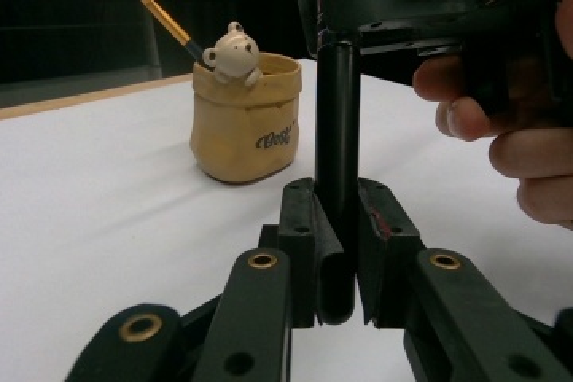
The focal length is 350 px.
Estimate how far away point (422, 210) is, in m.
0.24
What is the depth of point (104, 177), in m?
0.25
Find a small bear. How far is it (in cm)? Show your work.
Location: (233, 58)
Endpoints: (219, 42), (257, 80)
Size in pixels = sqrt((257 - 219)^2 + (80 - 42)^2) = 54 px
Physical size ≈ 3.1 cm
Distance from the camera = focal length * physical size / size in pixels = 350 * 3.1 / 54 = 20.1 cm
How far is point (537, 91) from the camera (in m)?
0.15
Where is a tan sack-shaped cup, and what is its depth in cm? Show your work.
Location: (245, 128)
Endpoints: (195, 116), (297, 119)
Size in pixels = sqrt((297 - 195)^2 + (119 - 116)^2) = 102 px
Physical size ≈ 7.2 cm
Distance from the camera = focal length * physical size / size in pixels = 350 * 7.2 / 102 = 24.7 cm
